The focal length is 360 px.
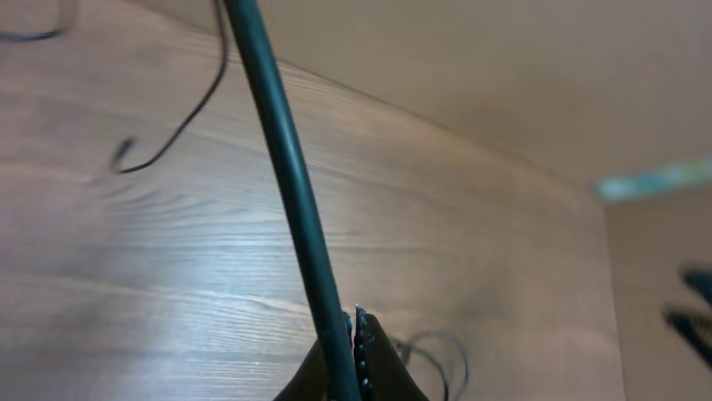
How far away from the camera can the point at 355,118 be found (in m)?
0.645

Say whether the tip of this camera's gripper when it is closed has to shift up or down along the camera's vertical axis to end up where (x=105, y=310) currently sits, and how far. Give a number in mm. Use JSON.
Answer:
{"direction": "down", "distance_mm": 91}

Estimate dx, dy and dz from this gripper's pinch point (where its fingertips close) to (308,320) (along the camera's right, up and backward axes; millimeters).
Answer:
(-69, -139, -429)

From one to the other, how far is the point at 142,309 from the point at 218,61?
1.185 feet

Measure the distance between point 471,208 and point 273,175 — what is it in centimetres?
41.3

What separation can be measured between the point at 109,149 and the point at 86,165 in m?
0.032

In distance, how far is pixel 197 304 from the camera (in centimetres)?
45.8

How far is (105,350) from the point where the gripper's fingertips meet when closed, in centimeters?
43.9

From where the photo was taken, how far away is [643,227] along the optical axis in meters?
0.906

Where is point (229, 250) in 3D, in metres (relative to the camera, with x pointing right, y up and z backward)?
(-0.174, -0.067, -0.493)

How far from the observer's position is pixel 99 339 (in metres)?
0.403

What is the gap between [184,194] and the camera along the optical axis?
47.9 cm

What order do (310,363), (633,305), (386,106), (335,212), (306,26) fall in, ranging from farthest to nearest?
(633,305) > (386,106) > (335,212) > (306,26) > (310,363)

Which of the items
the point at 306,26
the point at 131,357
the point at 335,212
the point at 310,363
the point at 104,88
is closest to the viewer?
the point at 310,363

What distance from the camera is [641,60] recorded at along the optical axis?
0.537 metres

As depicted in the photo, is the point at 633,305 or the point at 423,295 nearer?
the point at 423,295

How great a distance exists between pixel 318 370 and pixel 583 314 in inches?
38.76

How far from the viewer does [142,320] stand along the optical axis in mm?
426

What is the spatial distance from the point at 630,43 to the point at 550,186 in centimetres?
44.4

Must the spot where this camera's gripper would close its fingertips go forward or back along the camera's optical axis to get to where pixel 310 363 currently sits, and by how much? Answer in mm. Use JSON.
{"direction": "back", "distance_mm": 30}

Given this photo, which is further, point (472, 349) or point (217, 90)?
point (472, 349)

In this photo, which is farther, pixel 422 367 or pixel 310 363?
pixel 422 367

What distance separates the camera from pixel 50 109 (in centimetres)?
42.7

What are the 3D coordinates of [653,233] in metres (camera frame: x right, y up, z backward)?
(0.732, -0.079, -0.884)

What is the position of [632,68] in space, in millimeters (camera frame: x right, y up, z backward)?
(425, 205, -553)

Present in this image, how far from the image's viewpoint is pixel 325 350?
68 millimetres

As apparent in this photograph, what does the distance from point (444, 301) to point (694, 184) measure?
693 millimetres
